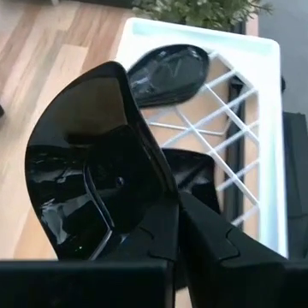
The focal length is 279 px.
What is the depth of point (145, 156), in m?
0.115
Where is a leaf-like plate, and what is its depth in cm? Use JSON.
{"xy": [91, 162], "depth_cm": 13.1}
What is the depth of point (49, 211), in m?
0.149
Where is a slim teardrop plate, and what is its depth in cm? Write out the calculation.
Location: (168, 73)
Edge pixels: (164, 46), (176, 104)
Size in pixels = sqrt((176 - 164)**2 + (104 - 46)**2) = 59 px
True size ~ 4.9 cm
Depth = focal length * true size / size in pixels = 279 * 4.9 / 59 = 23.2 cm
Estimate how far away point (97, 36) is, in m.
0.477
